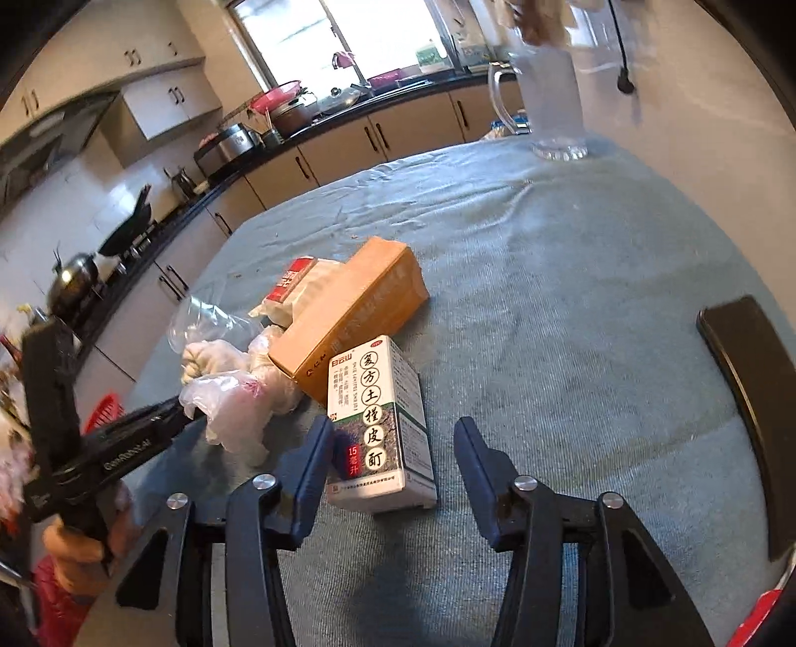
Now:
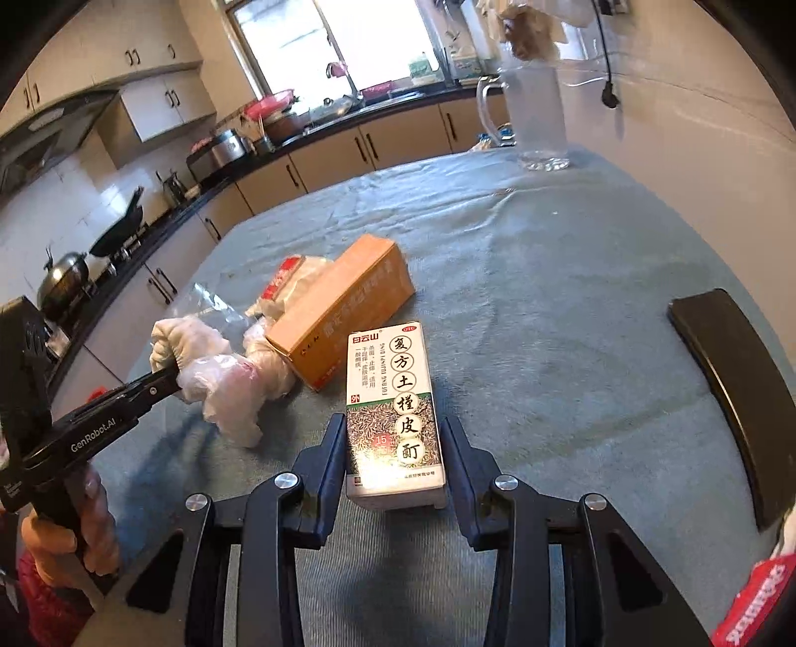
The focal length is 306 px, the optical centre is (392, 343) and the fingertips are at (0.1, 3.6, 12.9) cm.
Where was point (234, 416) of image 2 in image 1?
[237, 437]
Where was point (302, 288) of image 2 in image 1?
[312, 291]
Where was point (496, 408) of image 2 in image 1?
[513, 431]
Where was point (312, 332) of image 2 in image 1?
[318, 351]
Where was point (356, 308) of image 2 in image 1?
[366, 320]
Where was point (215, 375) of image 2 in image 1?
[215, 399]
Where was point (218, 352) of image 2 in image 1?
[222, 366]
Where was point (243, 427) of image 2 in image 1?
[247, 447]
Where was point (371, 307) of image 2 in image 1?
[382, 317]
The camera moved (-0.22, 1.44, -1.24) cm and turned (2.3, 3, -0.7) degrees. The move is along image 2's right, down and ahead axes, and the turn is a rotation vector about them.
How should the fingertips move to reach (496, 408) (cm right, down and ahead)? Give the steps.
Same point in image 1: (513, 431)
Lens distortion: too large to triangulate
Depth ≈ 14.7 cm
Right of the camera ≈ 5.3 cm
Down from the camera ≈ 3.3 cm
From the fingertips = (right, down, depth) - fingertips = (5.3, 3.3, 14.7) - (0.1, 3.6, 12.9) = (5.2, -0.3, 1.8) cm
If I closed now, would that point be between the fingertips? no
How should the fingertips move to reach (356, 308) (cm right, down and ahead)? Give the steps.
Same point in image 1: (366, 320)
Lens distortion: small
With the camera's turn undone = (366, 320) rotated by (-2.3, -3, 0.7) degrees = (350, 332)
Parallax in y = 332 - 308 = 24 px
Pixels from centre = 332 - 343 = -11 px
Depth = (focal length * move down - pixels from centre * move ahead) / parallax = (306 * 1.44 - (-11) * (-1.24)) / 24 = (440.64 - 13.64) / 24 = 427 / 24 = 17.8 cm
Right of the camera = (x - centre x) * depth / focal length = (356 - 392) * 17.8 / 306 = -2.1 cm
Down from the camera = (y - centre y) * depth / focal length = (308 - 343) * 17.8 / 306 = -2.0 cm
From the fingertips = (right, down, depth) - fingertips = (-2.1, -2.0, 17.8) - (0.1, 3.6, 12.9) = (-2.2, -5.6, 4.9) cm
If I closed now, would that point be between the fingertips? no
